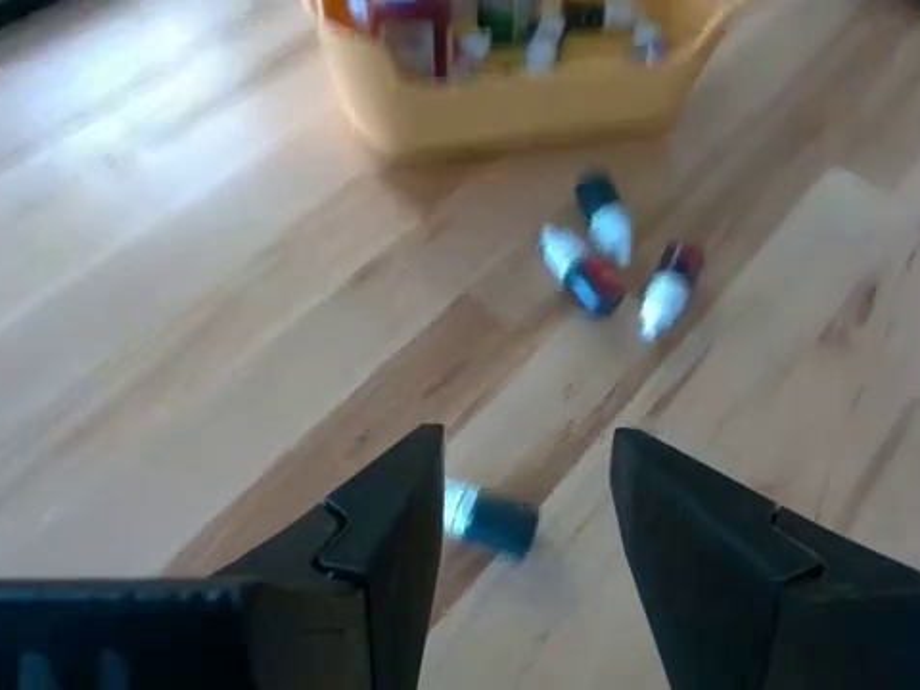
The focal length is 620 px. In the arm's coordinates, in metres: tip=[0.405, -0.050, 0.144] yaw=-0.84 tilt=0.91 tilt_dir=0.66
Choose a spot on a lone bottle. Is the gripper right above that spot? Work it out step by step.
Lone bottle: pixel (487, 518)
Going straight down, the gripper lands at: (474, 600)
Offset right in the image ≈ 0.003 m
Offset up in the image ≈ 0.026 m
Image right, in the arm's axes = (cos(yaw), sin(yaw)) = (cos(-0.84), sin(-0.84)) = (0.667, -0.745)
Image up, in the arm's axes = (-sin(yaw), cos(yaw)) = (0.745, 0.667)
Move = offset right × image right + offset up × image up = 0.003 × (0.667, -0.745) + 0.026 × (0.745, 0.667) = (0.021, 0.015) m
Goal = tip + move = (0.405, -0.050) + (0.021, 0.015) = (0.426, -0.035) m
Length of the move = √(0.021² + 0.015²) = 0.026 m
Lined up (within 0.02 m)? 0.026 ≥ 0.02, so no
